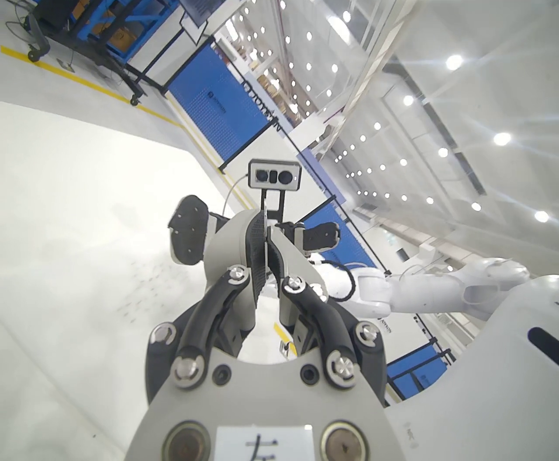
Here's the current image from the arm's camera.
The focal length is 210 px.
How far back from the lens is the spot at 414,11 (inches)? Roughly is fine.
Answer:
113
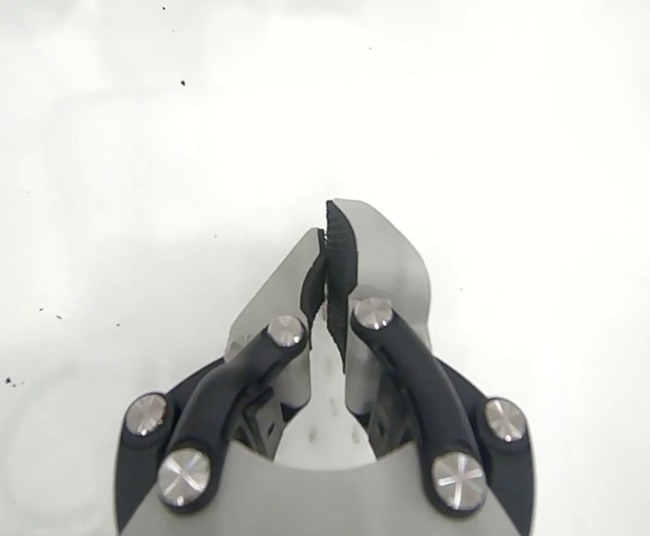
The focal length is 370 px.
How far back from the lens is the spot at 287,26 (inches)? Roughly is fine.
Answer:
6
